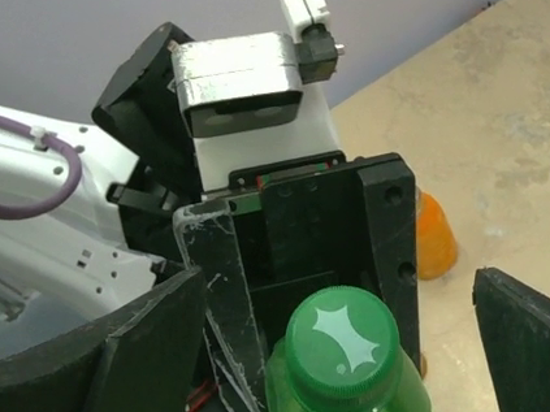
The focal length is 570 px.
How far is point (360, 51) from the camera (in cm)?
83.4
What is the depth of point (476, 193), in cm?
64.2
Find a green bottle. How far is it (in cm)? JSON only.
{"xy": [347, 397], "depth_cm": 13.9}
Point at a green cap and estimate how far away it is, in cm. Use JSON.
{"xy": [343, 351], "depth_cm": 14.1}
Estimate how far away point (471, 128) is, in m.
0.710
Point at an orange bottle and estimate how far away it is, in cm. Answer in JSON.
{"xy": [436, 241], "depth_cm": 55.2}
